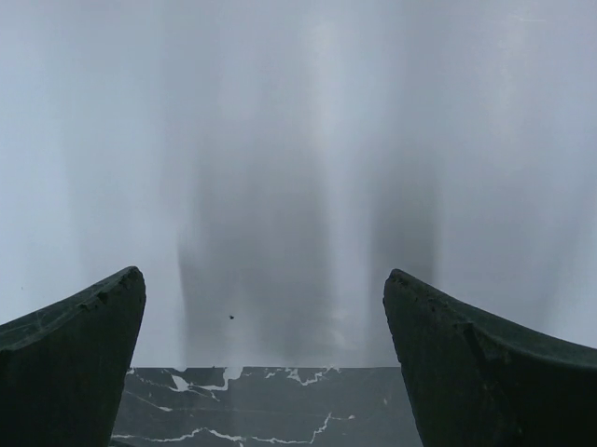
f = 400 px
Q1. Looking at this photo, is the surface at (199, 413) farther from the camera than the surface at (78, 92)?
A1. Yep.

Q2. How far does the surface at (354, 210) lie from the point of view of this shot? Answer in inches.
A2. 6 inches.

Q3. Identify whichever of the surface at (544, 101) and the surface at (256, 288) lies farther from the camera.
A3. The surface at (256, 288).

